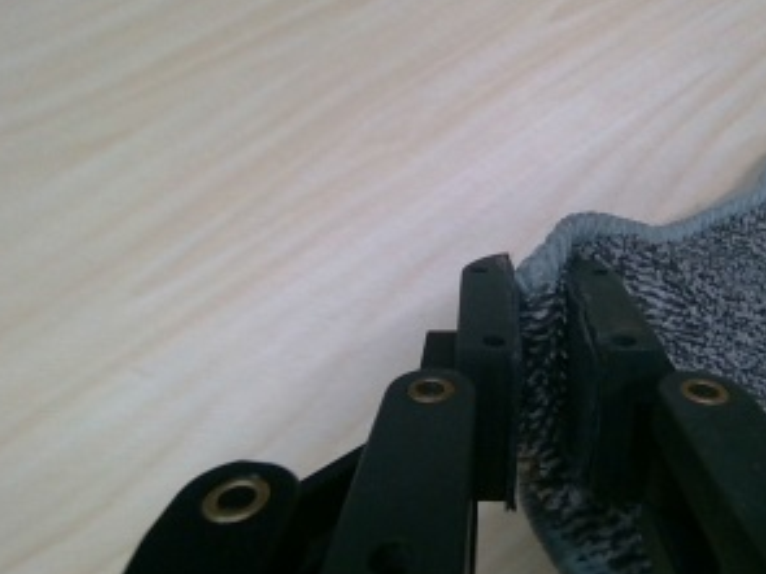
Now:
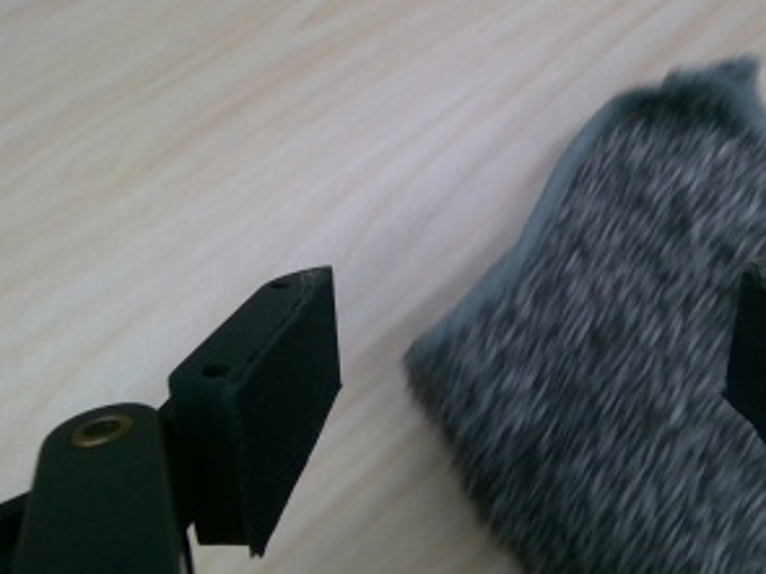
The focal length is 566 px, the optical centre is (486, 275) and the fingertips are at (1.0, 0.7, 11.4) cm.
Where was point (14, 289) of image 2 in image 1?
[337, 229]
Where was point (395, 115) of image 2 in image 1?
[641, 91]
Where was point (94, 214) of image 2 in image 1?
[396, 169]
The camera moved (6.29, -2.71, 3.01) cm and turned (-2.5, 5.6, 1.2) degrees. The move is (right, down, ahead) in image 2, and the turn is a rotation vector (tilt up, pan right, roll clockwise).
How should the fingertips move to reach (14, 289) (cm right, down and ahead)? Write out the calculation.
Match in image 1: (337, 229)
Lens distortion: small
Corrected for the turn = (337, 229) rotated by (2.5, -5.6, -1.2) degrees = (274, 206)
Parallax in x = 274 - 14 = 260 px
Pixels from centre = 274 - 486 = -212 px
Depth = (focal length * move right - pixels from centre * move ahead) / parallax = (566 * 6.29 - (-212) * 3.01) / 260 = (3560.14 - (-638.12)) / 260 = 4198.26 / 260 = 16.1 cm
Right of the camera ≈ -13.6 cm
Down from the camera ≈ 0.4 cm
From the fingertips = (right, down, depth) - fingertips = (-13.6, 0.4, 16.1) - (1.0, 0.7, 11.4) = (-14.6, -0.3, 4.7) cm
Between the fingers? no
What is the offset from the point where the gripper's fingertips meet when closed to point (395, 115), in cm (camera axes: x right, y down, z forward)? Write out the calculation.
Match in image 1: (641, 91)
Lens distortion: small
Corrected for the turn = (641, 91) rotated by (2.5, -5.6, -1.2) degrees = (581, 65)
Parallax in x = 581 - 395 = 186 px
Pixels from centre = 581 - 486 = 95 px
Depth = (focal length * move right - pixels from centre * move ahead) / parallax = (566 * 6.29 - 95 * 3.01) / 186 = (3560.14 - 285.95) / 186 = 3274.19 / 186 = 17.6 cm
Right of the camera = (x - centre x) * depth / focal length = (395 - 486) * 17.6 / 566 = -2.8 cm
Down from the camera = (y - centre y) * depth / focal length = (115 - 275) * 17.6 / 566 = -5.0 cm
From the fingertips = (right, down, depth) - fingertips = (-2.8, -5.0, 17.6) - (1.0, 0.7, 11.4) = (-3.8, -5.7, 6.2) cm
Between the fingers? no
